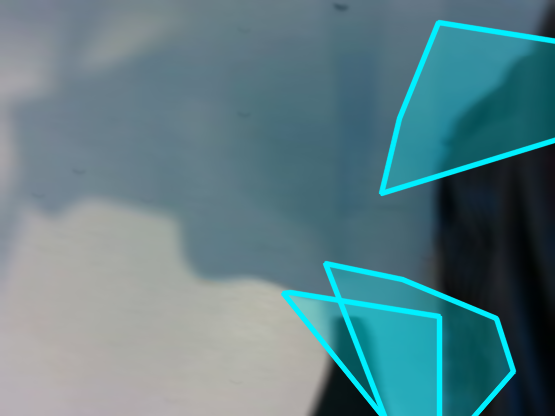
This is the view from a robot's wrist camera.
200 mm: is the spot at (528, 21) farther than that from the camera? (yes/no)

No

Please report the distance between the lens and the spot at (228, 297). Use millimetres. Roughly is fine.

Approx. 133 mm

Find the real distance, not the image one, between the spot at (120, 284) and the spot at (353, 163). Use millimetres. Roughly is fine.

Approx. 75 mm

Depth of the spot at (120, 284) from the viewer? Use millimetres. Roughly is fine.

Approx. 129 mm

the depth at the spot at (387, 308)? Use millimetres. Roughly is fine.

Approx. 138 mm

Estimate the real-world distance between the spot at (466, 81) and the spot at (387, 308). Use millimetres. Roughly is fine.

Approx. 70 mm

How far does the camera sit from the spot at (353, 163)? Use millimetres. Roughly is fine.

Approx. 123 mm

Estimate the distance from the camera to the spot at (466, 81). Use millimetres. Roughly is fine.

Approx. 119 mm

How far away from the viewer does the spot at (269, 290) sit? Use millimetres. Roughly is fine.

Approx. 133 mm

